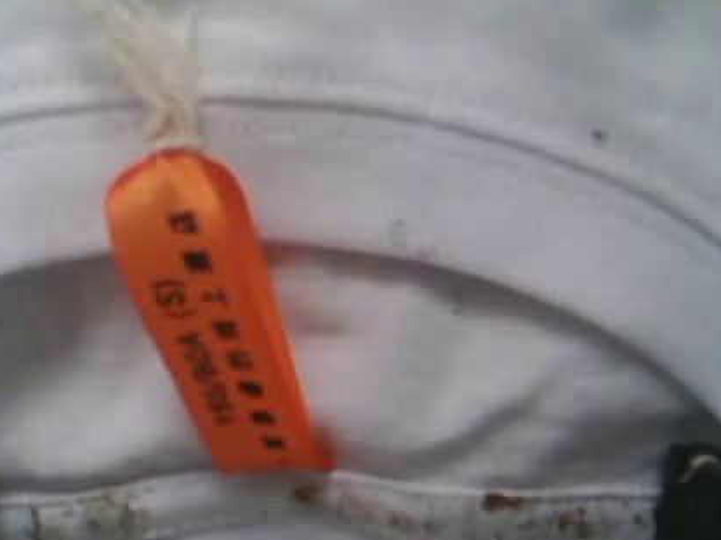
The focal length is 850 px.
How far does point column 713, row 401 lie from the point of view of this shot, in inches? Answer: 4.5 in
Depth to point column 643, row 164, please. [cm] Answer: 11.0 cm
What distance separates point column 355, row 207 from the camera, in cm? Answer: 10.8 cm
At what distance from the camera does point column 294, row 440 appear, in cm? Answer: 10.9 cm
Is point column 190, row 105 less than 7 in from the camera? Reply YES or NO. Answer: YES
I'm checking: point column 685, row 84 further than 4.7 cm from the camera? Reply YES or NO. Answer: YES
